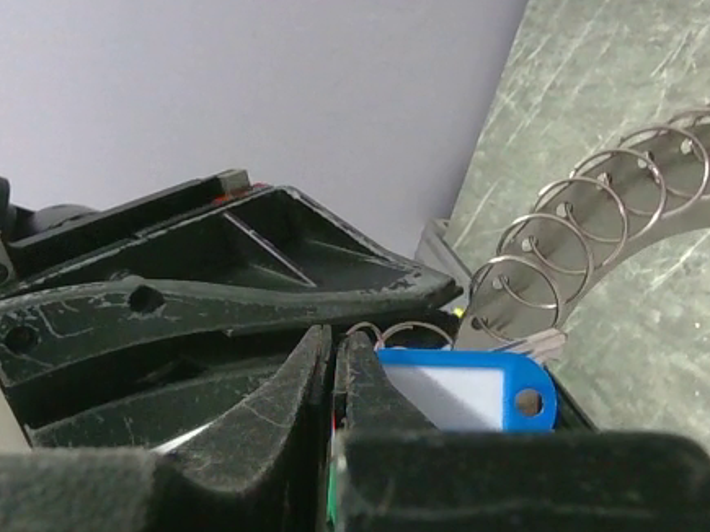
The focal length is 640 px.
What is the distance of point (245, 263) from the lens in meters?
0.20

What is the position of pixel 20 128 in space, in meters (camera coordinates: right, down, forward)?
(-0.321, -0.132, 0.615)

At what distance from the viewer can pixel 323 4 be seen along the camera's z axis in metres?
0.63

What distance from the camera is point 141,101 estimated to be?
634 millimetres

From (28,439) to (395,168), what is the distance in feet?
1.98

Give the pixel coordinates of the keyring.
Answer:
[532, 283]

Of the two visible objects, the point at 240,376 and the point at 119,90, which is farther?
the point at 119,90

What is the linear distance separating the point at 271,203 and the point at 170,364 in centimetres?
5.9

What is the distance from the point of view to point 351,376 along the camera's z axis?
113 mm

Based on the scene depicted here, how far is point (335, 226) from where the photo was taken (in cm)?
19.6

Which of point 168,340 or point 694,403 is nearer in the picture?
point 168,340

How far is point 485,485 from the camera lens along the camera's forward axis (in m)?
0.04

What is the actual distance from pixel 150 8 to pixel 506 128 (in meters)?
0.37

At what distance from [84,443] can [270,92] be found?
0.53 m

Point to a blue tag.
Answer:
(461, 392)

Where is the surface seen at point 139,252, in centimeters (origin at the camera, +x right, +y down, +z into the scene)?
(-6.2, -0.4, 18.6)

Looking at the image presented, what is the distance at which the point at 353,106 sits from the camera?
69.4 centimetres

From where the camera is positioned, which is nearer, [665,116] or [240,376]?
[240,376]

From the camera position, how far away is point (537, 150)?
609 millimetres
